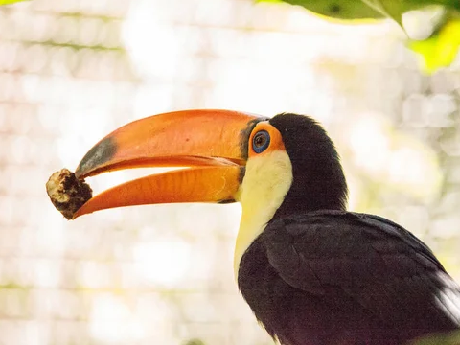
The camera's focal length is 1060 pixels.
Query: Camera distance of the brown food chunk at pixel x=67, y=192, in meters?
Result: 1.035 meters
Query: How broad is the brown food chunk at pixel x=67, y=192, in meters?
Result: 0.042 meters
